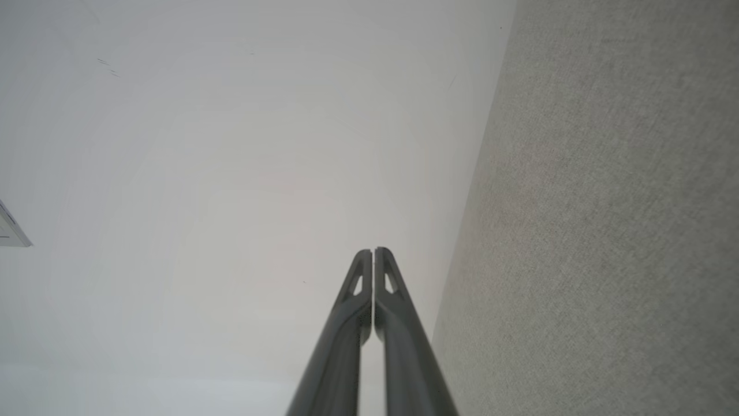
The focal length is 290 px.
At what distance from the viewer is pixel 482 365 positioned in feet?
1.072

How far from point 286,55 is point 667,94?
445 mm

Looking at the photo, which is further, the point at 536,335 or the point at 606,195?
the point at 536,335

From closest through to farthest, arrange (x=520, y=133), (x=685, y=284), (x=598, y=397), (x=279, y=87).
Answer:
(x=685, y=284), (x=598, y=397), (x=520, y=133), (x=279, y=87)

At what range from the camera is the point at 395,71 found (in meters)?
0.454

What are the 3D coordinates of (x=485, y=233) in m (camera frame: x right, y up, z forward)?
(0.137, -0.033, 0.339)

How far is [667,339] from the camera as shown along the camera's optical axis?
0.128 meters

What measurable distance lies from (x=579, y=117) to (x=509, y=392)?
245mm

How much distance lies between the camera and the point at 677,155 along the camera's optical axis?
0.126m

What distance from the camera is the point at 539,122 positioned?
9.41 inches

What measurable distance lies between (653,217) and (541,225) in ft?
0.297

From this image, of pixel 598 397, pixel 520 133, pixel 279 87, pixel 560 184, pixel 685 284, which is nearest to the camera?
pixel 685 284

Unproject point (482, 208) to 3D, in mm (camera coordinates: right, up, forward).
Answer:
(140, -4, 355)

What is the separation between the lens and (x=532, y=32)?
0.264m

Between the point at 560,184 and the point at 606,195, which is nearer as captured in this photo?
the point at 606,195

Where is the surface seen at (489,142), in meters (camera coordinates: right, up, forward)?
(0.146, 0.077, 0.346)

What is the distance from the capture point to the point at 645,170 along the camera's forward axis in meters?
0.142

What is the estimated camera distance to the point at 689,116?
12.1 centimetres

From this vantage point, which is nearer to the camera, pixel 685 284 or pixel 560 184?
pixel 685 284

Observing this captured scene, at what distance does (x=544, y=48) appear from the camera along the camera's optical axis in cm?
23.8

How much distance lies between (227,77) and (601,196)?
19.60 inches

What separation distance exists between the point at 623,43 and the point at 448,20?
0.330 metres

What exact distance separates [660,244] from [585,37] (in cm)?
14.4
